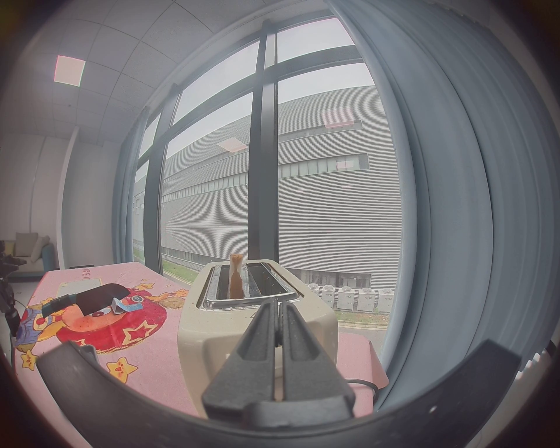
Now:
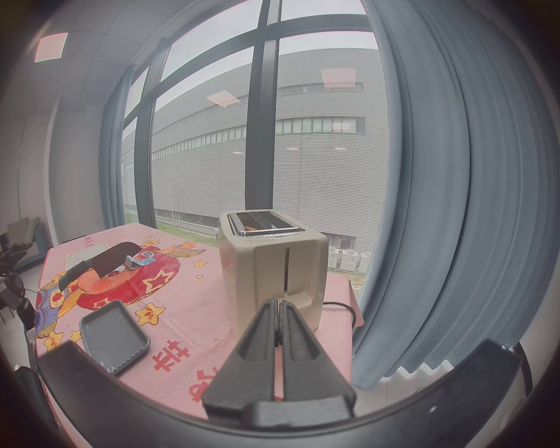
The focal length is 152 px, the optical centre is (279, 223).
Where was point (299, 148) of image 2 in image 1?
[307, 189]
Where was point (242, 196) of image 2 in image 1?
[246, 241]
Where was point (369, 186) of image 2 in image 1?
[382, 221]
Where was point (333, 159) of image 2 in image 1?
[340, 196]
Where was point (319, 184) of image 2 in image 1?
[327, 225]
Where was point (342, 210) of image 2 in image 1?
[355, 251]
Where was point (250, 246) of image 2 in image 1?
[201, 335]
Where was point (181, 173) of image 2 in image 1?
[187, 216]
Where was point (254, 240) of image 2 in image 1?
[215, 320]
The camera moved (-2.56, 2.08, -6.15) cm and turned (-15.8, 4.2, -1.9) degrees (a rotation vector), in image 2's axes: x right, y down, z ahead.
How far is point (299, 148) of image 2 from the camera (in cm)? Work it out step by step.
Same point in image 1: (307, 189)
Lens distortion: small
Corrected for the turn = (307, 189) rotated by (15.8, -4.2, 1.9) degrees = (300, 142)
Disparity in y = 142 − 148 = -6 px, too small to triangulate
Depth by eye ≈ 65.2 cm
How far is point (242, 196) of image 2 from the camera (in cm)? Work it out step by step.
Same point in image 1: (246, 241)
Lens distortion: small
Corrected for the turn = (246, 241) rotated by (15.8, -4.2, 1.9) degrees = (234, 197)
Disparity in x = 234 − 242 = -8 px, too small to triangulate
Depth by eye ≈ 86.8 cm
